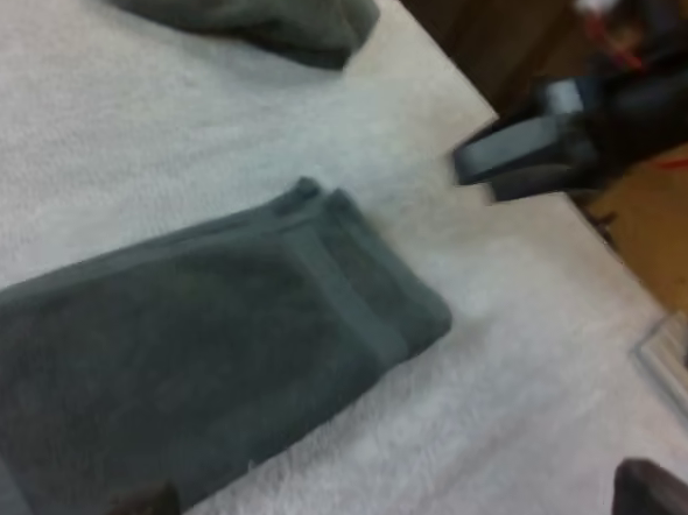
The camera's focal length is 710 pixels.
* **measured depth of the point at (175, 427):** 38.3 centimeters.
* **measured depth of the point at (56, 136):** 45.5 centimeters.
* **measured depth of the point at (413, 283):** 52.7 centimeters.
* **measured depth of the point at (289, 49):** 59.4 centimeters.
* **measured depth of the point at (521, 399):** 52.6 centimeters.
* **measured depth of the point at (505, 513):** 47.1 centimeters.
